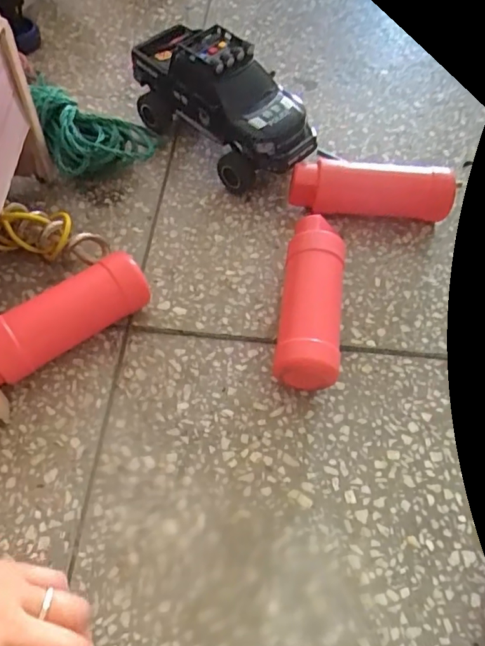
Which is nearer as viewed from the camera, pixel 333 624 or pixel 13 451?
pixel 333 624

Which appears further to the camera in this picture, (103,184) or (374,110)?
(374,110)

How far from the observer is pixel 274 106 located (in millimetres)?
508

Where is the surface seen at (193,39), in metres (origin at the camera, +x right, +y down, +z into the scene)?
(-0.050, -0.290, 0.519)

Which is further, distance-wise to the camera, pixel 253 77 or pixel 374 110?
pixel 374 110

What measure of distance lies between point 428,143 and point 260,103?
22.8cm

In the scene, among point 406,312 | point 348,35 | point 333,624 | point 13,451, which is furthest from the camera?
point 348,35

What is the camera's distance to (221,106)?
504 millimetres

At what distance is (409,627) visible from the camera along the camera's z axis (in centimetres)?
35.6

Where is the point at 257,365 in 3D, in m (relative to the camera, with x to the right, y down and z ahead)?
(0.013, 0.038, 0.451)

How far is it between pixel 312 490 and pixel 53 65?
0.594 m

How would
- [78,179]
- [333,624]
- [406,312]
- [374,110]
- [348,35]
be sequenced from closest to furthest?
[333,624], [406,312], [78,179], [374,110], [348,35]

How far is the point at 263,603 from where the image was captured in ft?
1.180

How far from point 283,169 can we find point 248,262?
0.331 feet

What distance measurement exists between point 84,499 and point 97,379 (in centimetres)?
9.9

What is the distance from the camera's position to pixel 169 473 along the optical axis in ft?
1.329

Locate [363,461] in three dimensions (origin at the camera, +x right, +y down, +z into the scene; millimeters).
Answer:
(98, 113, 414)

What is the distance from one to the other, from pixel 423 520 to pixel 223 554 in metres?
0.156

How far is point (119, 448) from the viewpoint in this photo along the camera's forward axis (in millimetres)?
410

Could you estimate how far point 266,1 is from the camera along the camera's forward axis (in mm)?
732

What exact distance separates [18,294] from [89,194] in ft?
0.449

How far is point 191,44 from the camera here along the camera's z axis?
511mm

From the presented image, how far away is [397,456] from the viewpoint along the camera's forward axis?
417 millimetres
